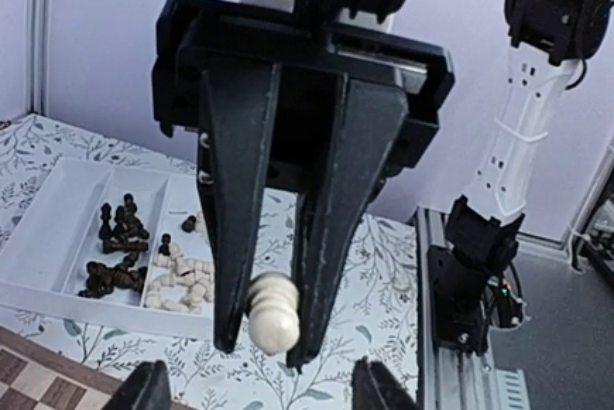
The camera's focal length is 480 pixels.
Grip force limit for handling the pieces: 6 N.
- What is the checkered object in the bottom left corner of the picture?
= A chessboard
- Determine the physical width of the pawn at (275, 313). Answer in cm.
= 1.2
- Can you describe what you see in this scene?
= A black gripper is holding a cream-coloured chess piece above a table covered with a leafy-patterned cloth. On the left is a white divided tray with dark and light chess pieces, and part of a checkered board shows in the bottom left corner. A white and black robot arm stands on the right.
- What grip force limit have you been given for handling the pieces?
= 6 N
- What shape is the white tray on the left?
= Rectangular
